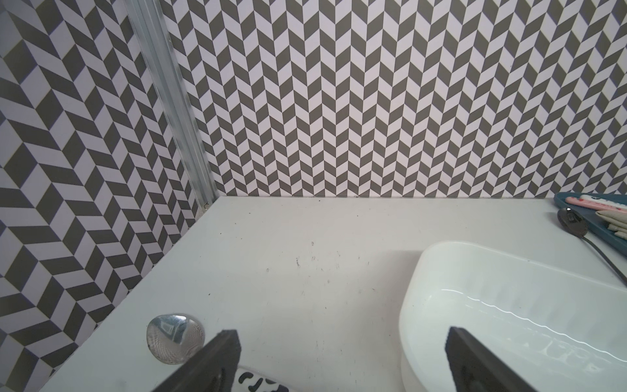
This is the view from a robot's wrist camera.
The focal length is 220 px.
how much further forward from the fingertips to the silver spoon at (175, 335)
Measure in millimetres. Approximately 71 millimetres.
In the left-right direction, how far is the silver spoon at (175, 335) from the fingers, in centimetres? Left by 14.6 centimetres.
